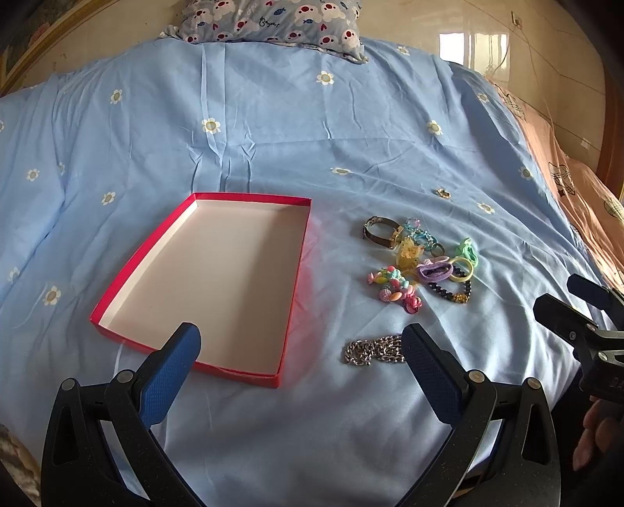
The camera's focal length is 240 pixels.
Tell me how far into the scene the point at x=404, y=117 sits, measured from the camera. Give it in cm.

~52.9 cm

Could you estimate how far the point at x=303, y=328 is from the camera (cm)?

~22.1 cm

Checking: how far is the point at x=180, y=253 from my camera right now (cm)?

~30.3 cm

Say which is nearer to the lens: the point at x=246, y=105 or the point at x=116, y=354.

the point at x=116, y=354

